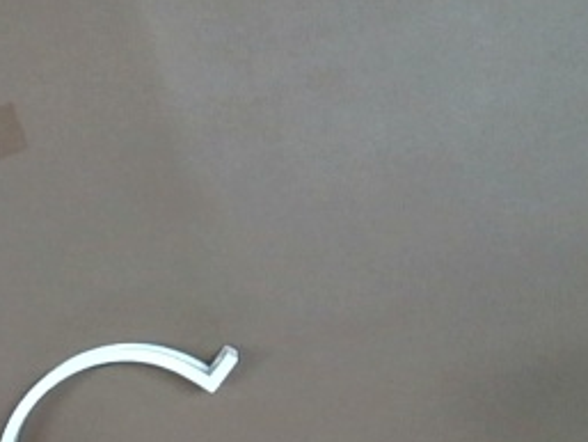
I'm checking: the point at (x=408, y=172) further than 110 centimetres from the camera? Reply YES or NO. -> NO
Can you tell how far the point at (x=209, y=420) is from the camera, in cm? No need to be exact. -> approximately 54 centimetres
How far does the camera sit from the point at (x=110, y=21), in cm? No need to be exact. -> approximately 53 centimetres
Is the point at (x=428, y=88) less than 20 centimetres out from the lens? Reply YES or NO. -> NO
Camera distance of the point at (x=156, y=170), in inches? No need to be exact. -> approximately 21 inches
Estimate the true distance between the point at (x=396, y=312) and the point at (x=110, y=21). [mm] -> approximately 246 millimetres
